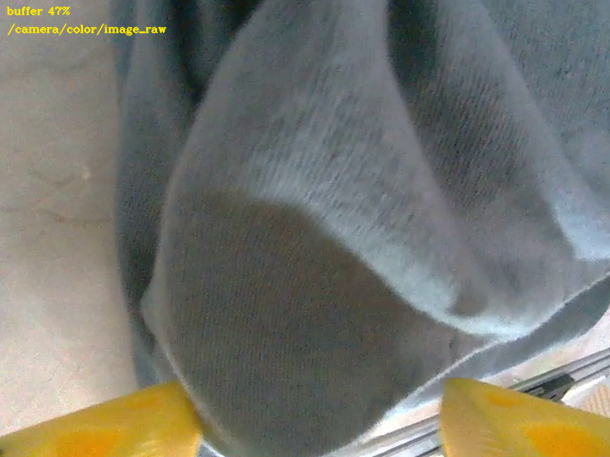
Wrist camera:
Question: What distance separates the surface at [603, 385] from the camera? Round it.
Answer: 0.62 meters.

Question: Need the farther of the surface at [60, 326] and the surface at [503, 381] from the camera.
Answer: The surface at [503, 381].

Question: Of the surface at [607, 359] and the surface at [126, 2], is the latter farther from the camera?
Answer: No.

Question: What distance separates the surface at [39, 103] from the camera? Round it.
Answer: 0.08 meters.

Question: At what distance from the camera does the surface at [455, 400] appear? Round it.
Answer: 0.08 meters.

